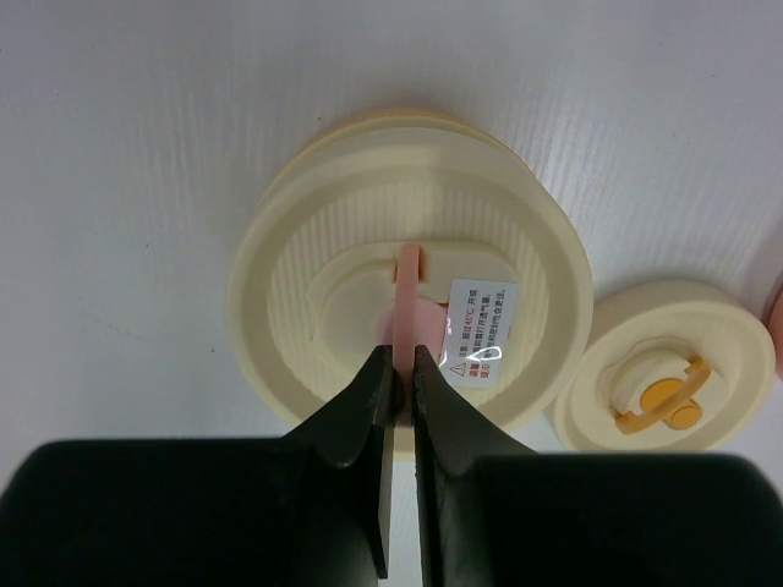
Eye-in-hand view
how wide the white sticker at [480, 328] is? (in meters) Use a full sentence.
To grasp the white sticker at [480, 328], the gripper must open about 0.020 meters.
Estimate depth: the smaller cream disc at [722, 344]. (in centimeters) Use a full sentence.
From the lens, the smaller cream disc at [722, 344] is about 23.5 centimeters away.
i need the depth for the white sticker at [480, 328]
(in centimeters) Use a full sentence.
The distance between the lens and the white sticker at [480, 328] is 15.4 centimeters.
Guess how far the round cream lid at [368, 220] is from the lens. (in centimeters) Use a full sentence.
Measured from the camera, the round cream lid at [368, 220] is 14.1 centimeters away.
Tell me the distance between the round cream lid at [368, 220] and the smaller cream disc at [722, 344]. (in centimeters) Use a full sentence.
Taking depth into account, the round cream lid at [368, 220] and the smaller cream disc at [722, 344] are 20.0 centimeters apart.
